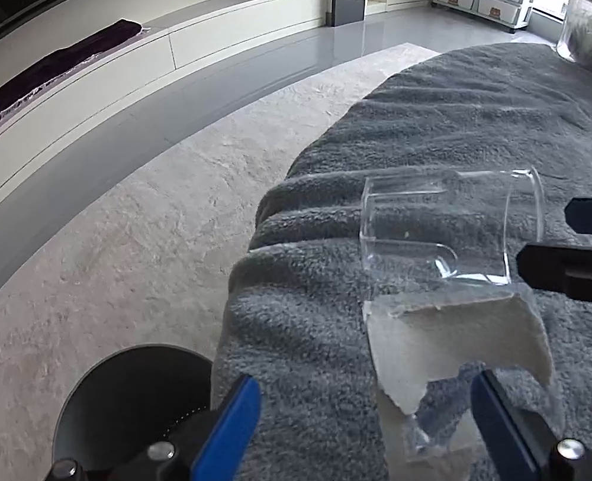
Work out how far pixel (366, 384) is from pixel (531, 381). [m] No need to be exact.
0.07 m

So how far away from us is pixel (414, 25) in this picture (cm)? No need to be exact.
181 cm

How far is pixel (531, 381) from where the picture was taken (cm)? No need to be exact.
11 cm

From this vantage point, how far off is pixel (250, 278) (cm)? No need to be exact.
19 cm

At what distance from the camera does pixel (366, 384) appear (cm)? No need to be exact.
14 cm

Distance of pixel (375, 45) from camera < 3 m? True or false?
true

